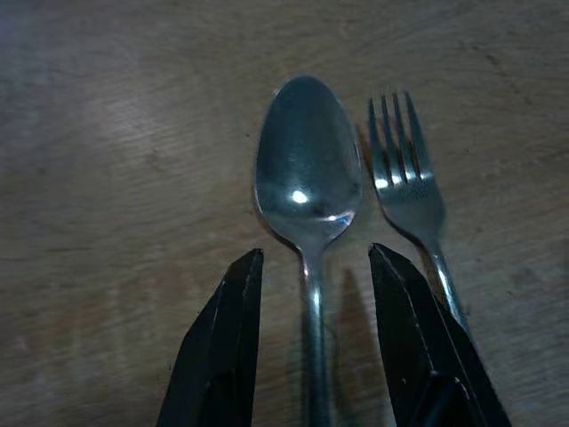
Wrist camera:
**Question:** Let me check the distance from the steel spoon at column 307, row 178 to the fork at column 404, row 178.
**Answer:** Straight line: 3.7 cm.

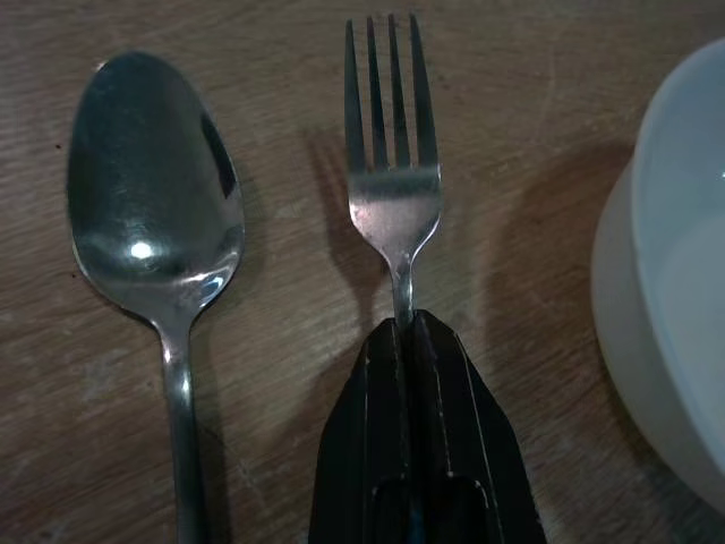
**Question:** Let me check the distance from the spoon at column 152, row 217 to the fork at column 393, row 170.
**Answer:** Straight line: 5.8 cm.

